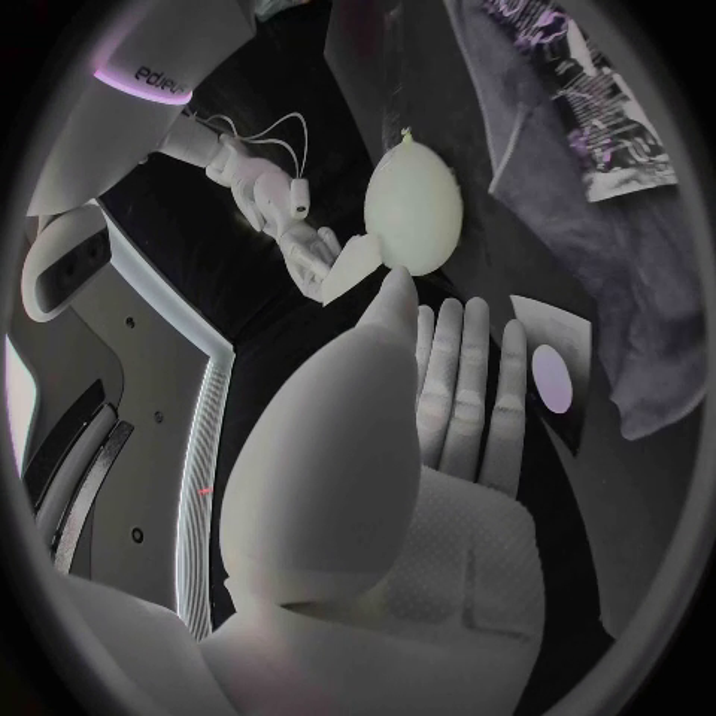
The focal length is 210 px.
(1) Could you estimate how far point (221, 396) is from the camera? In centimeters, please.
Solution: about 152.1 centimeters
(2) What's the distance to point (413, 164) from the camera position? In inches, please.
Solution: about 8.7 inches
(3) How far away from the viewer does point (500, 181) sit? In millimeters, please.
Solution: about 149 millimeters
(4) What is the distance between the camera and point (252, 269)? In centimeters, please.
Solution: about 130.6 centimeters
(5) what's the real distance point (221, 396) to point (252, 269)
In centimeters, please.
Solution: about 92.2 centimeters
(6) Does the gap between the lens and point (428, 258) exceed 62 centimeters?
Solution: no
